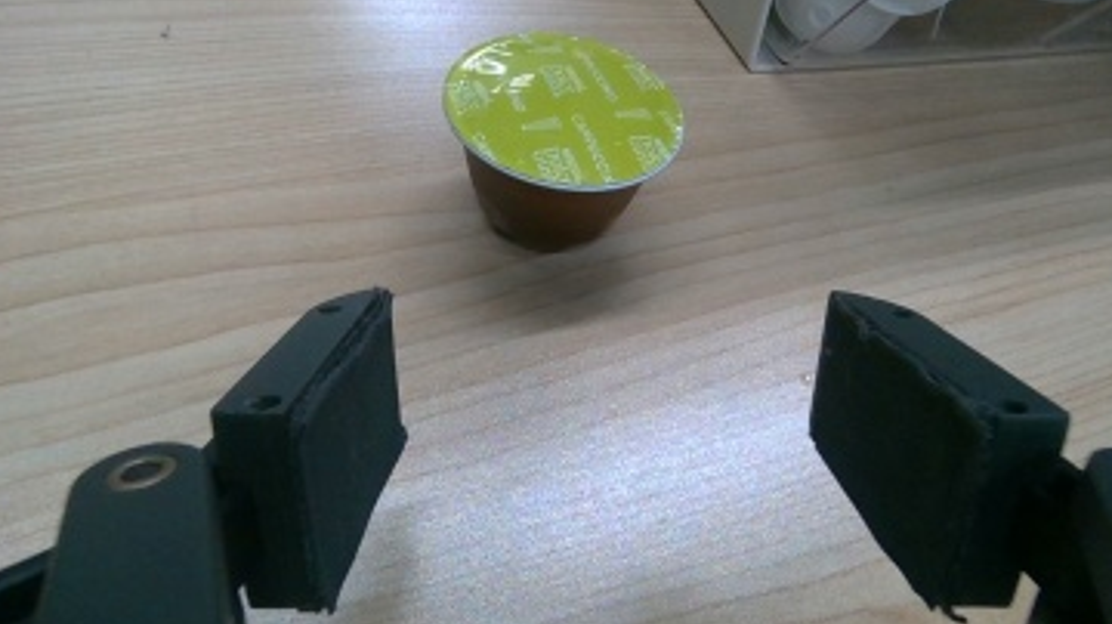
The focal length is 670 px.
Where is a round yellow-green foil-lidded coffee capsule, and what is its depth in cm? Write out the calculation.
Location: (563, 109)
Edge pixels: (447, 92), (682, 131)
Size in the image = √((682 - 447)² + (131 - 92)²) = 238 px
Physical size ≈ 5.2 cm
Distance = focal length × physical size / size in the image = 670 × 5.2 / 238 = 14.6 cm
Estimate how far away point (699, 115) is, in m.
0.212
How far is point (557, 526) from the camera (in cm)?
13.1
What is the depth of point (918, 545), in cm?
8.1
